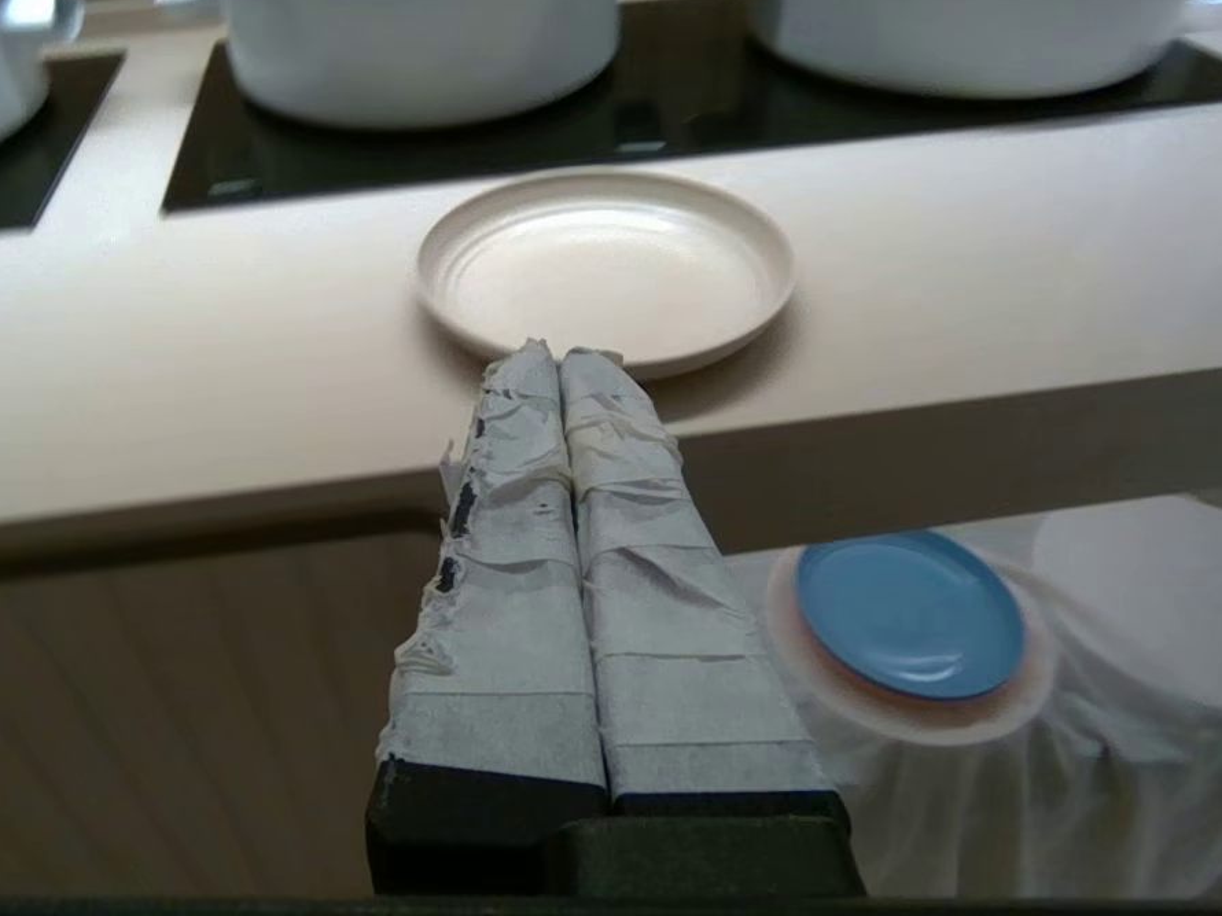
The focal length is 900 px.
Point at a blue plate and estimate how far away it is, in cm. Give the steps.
Position in the image: (905, 602)
Edge pixels: (811, 631), (1016, 605)
Span in pixels = sqrt((1016 - 811)^2 + (631 - 605)^2) = 207 px
True span ≈ 19.3 cm
Depth = focal length * true span / span in pixels = 900 * 19.3 / 207 = 83.9 cm
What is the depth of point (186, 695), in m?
0.47
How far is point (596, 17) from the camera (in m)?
0.65
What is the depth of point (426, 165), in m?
0.62
